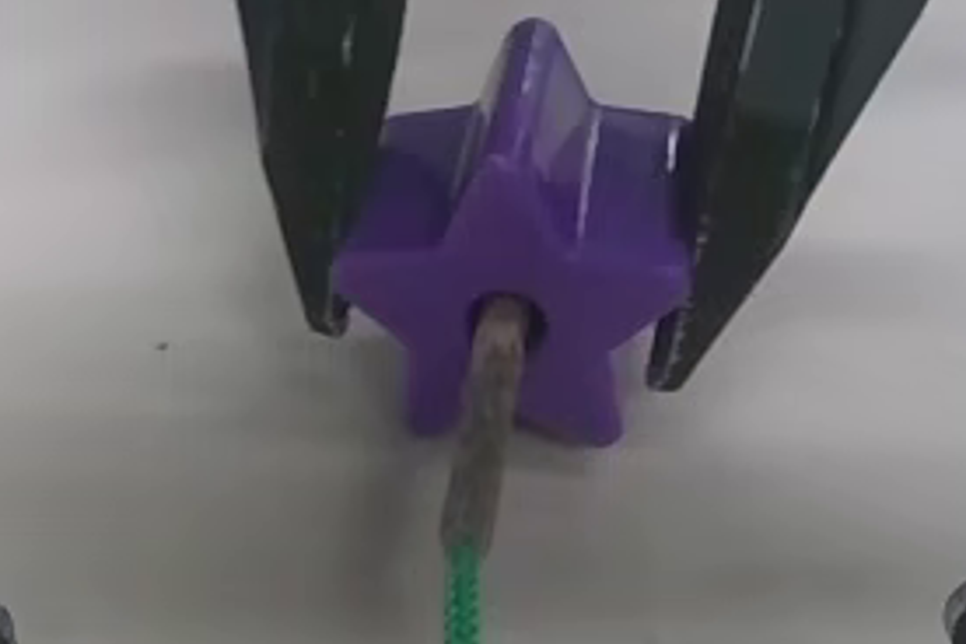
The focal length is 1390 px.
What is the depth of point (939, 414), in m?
0.14
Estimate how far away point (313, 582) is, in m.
0.13
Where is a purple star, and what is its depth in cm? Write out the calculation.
Position in the image: (519, 236)
Edge pixels: (369, 187), (682, 301)
Size in the image = √((682 - 369)² + (301 - 187)²) = 333 px
Real size ≈ 3.0 cm
Depth = focal length · real size / size in the image = 1390 · 3.0 / 333 = 12.5 cm
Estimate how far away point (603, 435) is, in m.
0.14
